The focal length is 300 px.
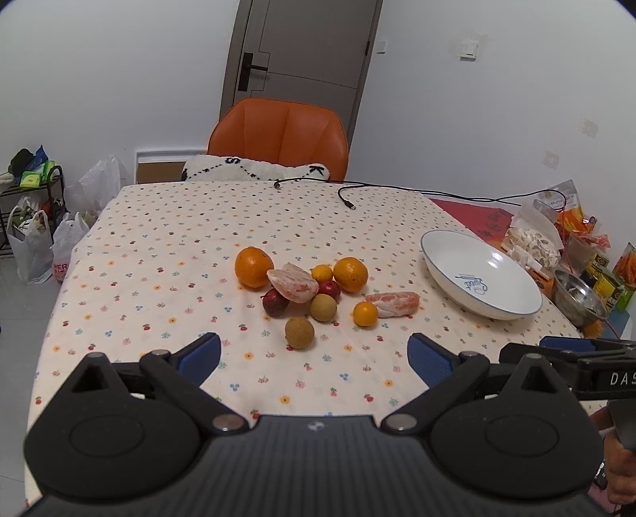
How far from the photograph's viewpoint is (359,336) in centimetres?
27.4

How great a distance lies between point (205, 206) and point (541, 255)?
0.651 metres

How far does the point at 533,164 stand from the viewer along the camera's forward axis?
0.795m

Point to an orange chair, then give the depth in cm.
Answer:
(280,143), 97.7 cm

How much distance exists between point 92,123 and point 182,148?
1.989 feet

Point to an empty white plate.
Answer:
(512,304)

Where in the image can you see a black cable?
(397, 189)

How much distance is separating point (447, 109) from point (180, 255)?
1.305m

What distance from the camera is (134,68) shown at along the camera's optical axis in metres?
1.115

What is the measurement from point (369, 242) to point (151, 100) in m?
1.571

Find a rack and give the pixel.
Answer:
[51,193]

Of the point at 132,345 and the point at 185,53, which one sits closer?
the point at 132,345

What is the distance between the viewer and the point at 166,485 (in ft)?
0.121

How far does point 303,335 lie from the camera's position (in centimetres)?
24.2

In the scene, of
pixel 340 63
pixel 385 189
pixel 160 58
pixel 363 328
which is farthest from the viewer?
pixel 340 63

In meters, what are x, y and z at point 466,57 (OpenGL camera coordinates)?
(0.670, 0.925, -0.944)

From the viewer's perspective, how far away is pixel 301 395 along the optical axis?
209 millimetres

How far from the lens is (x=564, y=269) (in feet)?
1.394

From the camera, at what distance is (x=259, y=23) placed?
4.015ft

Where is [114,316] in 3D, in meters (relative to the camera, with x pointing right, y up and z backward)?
(-0.187, -0.047, -0.226)

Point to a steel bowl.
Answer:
[578, 294]

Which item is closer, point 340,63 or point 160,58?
point 160,58
